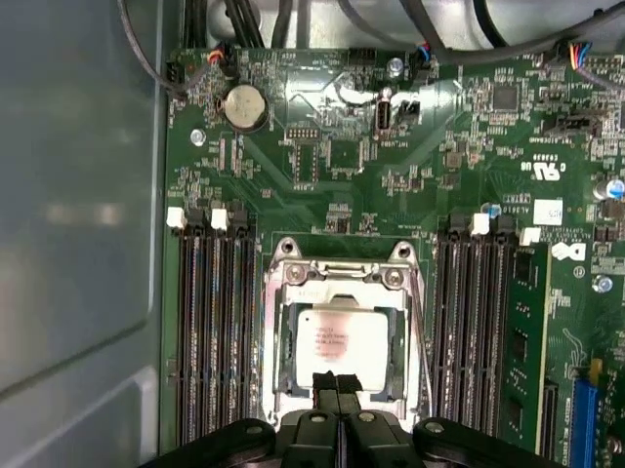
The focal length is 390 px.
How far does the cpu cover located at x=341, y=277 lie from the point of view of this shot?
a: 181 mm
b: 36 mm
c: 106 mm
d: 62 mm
a
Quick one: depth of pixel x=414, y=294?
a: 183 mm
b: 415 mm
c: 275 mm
a
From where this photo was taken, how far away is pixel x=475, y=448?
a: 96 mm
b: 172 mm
a
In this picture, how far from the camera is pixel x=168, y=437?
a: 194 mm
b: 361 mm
a
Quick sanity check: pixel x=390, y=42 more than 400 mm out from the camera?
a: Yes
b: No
b
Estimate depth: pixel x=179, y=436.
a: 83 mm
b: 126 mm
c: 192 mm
c
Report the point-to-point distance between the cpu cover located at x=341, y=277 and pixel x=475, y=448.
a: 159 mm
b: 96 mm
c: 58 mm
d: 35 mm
b
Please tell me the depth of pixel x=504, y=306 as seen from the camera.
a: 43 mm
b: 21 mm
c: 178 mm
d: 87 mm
c
